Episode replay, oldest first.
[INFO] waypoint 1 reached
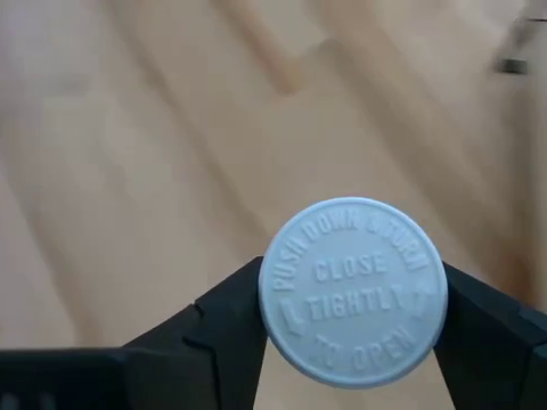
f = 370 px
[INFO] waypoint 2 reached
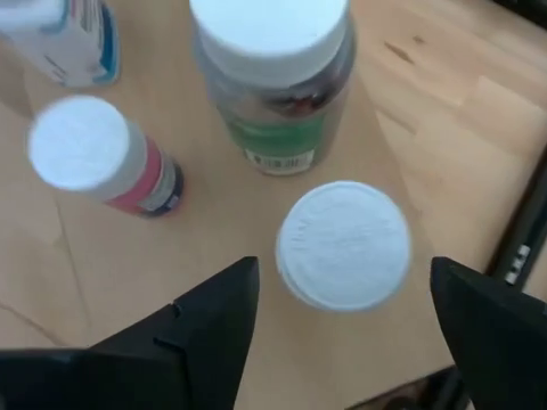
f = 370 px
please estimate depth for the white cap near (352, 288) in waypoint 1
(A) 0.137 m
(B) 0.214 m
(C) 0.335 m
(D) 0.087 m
(D) 0.087 m
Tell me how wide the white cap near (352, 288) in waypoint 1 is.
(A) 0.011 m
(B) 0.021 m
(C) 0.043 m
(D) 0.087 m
(C) 0.043 m
